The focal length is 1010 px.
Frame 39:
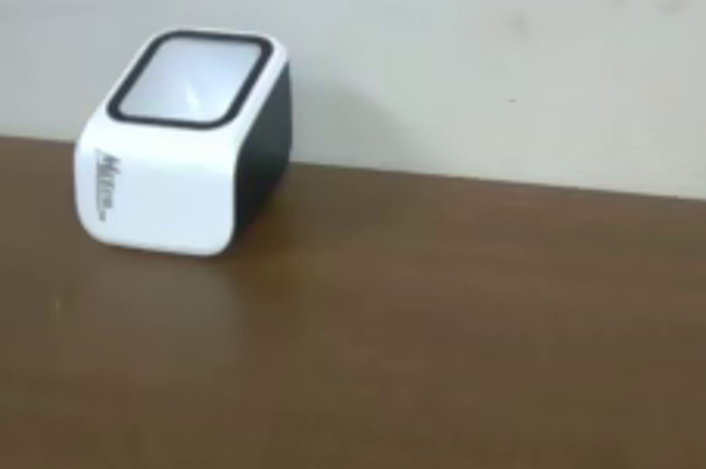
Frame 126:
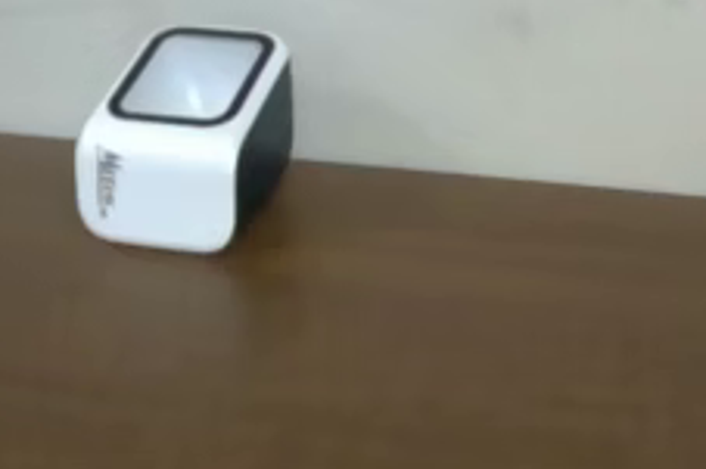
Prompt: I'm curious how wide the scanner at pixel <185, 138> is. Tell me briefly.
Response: Close to 12.3 cm.

